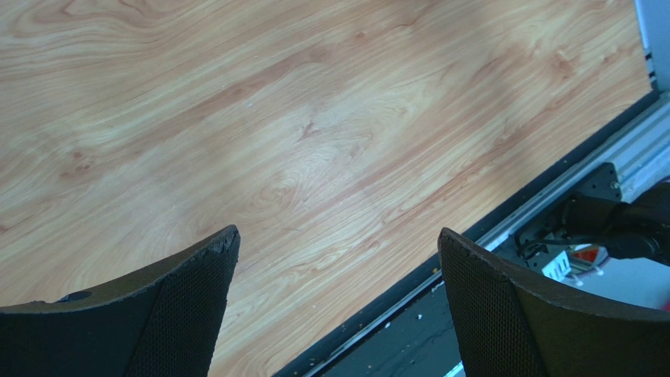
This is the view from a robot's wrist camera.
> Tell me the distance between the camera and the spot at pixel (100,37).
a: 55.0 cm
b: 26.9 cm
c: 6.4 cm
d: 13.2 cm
b
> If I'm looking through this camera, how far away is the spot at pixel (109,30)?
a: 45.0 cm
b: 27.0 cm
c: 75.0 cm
b
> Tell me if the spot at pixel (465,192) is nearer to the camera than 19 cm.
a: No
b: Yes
a
